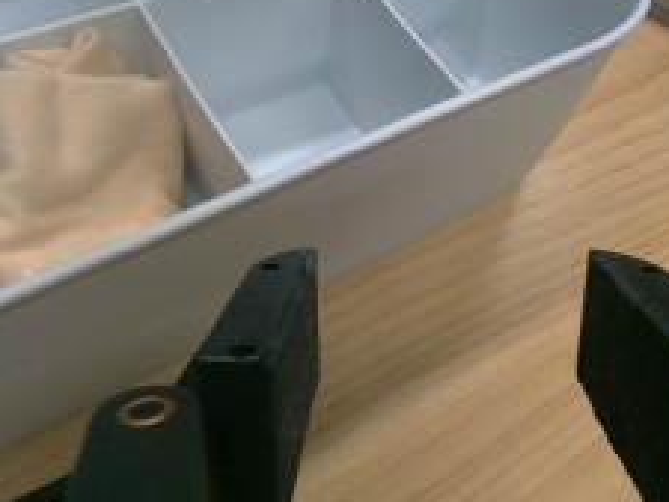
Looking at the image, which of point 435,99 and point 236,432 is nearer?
point 236,432

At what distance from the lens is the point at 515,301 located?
20.5 centimetres

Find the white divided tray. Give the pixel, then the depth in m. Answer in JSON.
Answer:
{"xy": [429, 161], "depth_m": 0.155}

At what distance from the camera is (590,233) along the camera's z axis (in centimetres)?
22.1

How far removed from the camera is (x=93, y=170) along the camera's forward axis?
16.4 cm

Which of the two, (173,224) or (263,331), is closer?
(263,331)

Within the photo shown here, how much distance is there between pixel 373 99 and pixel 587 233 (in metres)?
0.088

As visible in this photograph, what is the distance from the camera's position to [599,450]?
0.183 m

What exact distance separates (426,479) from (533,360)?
5.1cm

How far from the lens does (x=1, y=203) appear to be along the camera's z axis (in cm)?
15.2

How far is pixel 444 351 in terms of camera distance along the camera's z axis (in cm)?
19.3

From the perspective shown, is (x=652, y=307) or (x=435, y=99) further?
(x=435, y=99)

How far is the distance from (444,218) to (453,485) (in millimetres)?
82

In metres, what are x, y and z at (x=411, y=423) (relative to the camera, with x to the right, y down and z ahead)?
(0.022, 0.049, 0.182)

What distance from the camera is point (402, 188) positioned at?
0.161 metres

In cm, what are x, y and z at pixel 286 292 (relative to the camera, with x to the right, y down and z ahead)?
(-0.6, 0.6, 8.8)

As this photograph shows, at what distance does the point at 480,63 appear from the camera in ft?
0.799

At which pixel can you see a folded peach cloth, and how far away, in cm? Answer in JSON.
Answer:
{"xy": [63, 155], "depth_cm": 15.8}
